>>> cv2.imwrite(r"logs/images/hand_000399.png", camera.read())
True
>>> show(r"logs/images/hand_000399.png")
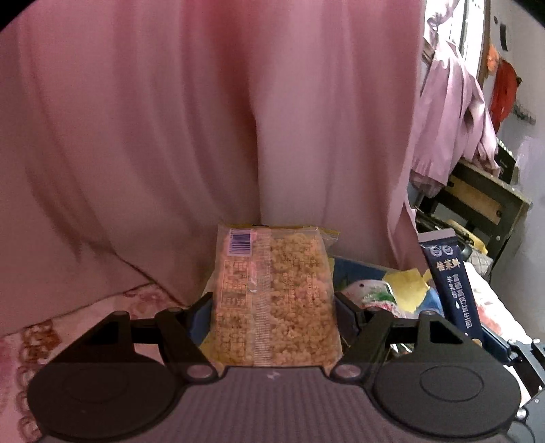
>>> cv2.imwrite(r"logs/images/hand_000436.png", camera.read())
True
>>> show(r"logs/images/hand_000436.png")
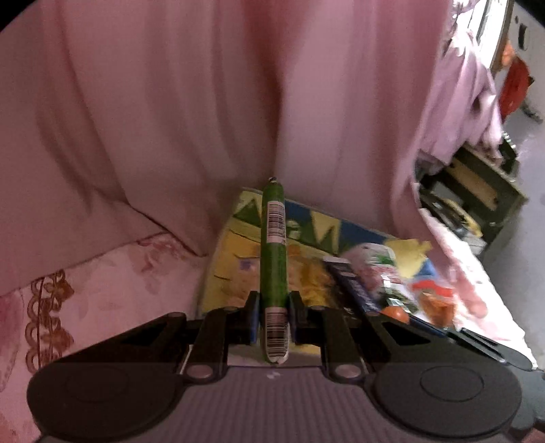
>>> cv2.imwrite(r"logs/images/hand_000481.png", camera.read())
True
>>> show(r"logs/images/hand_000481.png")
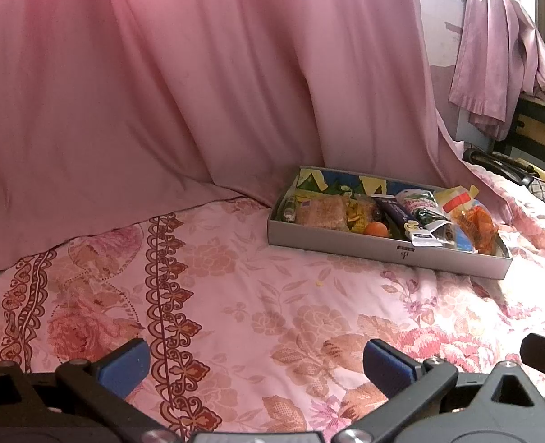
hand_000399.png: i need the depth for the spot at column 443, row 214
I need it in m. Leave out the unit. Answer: 0.760
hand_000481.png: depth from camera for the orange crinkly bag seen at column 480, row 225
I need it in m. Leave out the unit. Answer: 0.426
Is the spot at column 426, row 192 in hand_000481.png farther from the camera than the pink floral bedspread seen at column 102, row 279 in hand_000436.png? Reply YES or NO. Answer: YES
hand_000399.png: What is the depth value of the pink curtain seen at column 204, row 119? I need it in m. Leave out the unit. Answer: 0.294
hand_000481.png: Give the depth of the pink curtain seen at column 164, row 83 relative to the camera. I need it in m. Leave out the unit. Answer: 0.490
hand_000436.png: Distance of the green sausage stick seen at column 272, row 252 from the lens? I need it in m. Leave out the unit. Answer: 0.155
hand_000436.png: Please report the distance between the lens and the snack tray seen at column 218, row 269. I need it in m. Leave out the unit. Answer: 0.292
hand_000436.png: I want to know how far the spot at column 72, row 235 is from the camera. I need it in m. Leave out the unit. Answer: 0.224
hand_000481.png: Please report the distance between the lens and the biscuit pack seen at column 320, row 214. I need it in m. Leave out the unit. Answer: 0.473
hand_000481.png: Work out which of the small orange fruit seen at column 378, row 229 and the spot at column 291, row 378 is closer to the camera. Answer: spot at column 291, row 378
